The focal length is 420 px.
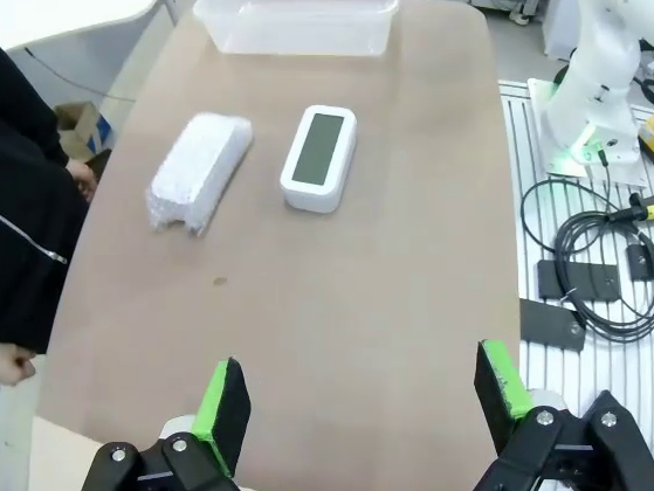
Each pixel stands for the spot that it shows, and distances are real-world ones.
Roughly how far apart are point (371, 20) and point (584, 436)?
23.85 inches

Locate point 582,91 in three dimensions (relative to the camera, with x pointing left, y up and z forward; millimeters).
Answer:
(-420, 253, 577)

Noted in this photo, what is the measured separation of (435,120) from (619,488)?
0.567m

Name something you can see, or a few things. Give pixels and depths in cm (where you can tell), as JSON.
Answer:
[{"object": "clear tub", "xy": [300, 9]}, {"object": "bare white clock", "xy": [319, 157], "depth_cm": 50.7}]

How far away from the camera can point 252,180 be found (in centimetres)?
55.9

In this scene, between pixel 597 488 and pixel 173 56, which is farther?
pixel 173 56

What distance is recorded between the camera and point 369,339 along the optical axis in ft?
1.508

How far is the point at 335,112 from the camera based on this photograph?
0.535m

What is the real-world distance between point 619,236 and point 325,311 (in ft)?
1.773

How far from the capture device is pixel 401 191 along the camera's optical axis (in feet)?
1.744

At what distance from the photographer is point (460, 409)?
41.8cm

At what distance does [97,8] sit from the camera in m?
0.864

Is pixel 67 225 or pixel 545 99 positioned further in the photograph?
pixel 545 99

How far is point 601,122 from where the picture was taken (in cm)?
59.9

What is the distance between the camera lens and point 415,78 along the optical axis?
2.007ft

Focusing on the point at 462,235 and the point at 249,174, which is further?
the point at 249,174

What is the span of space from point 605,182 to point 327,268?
560mm

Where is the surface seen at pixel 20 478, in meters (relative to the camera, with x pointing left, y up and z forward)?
(1.265, -0.964, 1.216)
